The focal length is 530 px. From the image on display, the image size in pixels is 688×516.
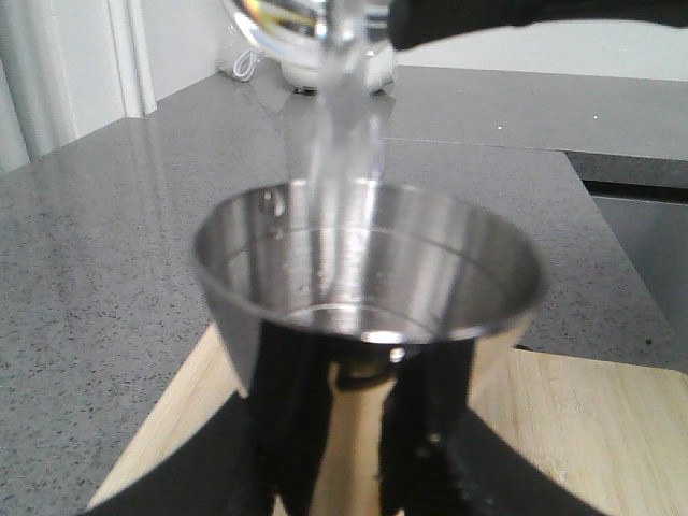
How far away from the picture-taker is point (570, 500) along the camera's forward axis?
0.066 m

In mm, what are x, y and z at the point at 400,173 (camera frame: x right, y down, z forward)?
(65, -73, 618)

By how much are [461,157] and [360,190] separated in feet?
2.002

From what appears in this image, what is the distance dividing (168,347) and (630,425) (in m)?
0.260

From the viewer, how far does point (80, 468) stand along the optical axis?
253 millimetres

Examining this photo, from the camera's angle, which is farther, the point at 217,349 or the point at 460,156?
the point at 460,156

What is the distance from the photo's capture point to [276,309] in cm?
9.2

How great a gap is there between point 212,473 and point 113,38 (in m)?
0.791

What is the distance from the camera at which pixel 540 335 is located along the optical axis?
35.4cm

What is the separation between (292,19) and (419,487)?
0.090m

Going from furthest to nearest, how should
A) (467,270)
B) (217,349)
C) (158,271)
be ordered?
(158,271) → (217,349) → (467,270)

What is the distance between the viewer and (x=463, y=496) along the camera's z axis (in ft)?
0.216

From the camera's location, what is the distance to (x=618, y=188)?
0.735 meters

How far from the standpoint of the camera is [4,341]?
33.2cm

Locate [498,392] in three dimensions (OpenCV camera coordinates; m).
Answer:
(0.081, 0.083, 0.281)

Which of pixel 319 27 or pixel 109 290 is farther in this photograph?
pixel 109 290

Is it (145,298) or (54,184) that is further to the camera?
(54,184)

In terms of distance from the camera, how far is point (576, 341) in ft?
1.150

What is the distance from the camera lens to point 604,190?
2.420 feet

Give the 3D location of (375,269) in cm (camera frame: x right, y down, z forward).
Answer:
(0.6, 0.6, 9.3)

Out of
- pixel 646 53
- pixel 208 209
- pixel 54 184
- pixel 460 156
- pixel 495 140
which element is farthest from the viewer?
pixel 646 53

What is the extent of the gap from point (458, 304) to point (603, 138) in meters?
0.791

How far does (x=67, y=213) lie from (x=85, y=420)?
0.902ft
